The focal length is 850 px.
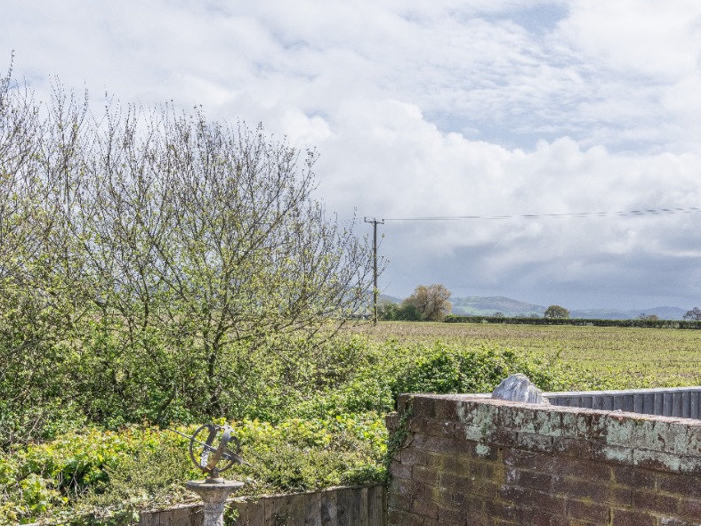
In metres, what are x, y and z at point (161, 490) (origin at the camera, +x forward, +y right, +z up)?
(6.27, -1.35, -1.65)

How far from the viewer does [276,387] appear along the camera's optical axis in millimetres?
13013

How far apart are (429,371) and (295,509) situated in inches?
218

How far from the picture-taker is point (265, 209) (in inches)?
528

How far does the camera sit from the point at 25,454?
730 centimetres

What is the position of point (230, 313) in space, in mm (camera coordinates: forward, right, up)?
(12790, -1720, -764)

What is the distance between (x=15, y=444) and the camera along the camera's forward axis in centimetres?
1094

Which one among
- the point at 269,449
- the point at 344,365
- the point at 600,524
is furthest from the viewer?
the point at 344,365

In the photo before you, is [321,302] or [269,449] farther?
[321,302]

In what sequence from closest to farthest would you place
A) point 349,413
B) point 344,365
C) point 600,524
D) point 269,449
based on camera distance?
point 600,524 < point 269,449 < point 349,413 < point 344,365

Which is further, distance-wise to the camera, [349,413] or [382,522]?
[349,413]

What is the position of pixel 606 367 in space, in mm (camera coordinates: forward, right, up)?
(27082, 8372, -3404)

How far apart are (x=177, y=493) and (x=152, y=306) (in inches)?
272

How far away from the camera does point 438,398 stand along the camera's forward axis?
6676 mm

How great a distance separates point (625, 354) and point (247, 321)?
79.6 ft

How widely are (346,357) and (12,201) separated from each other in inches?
216

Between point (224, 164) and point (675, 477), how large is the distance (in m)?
10.0

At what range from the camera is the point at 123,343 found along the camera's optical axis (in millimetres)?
12615

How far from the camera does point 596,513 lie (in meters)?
5.15

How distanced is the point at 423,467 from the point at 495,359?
236 inches

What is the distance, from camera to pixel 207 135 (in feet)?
45.6

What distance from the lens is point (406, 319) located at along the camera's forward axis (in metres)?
51.1

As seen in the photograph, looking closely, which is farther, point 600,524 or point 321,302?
point 321,302
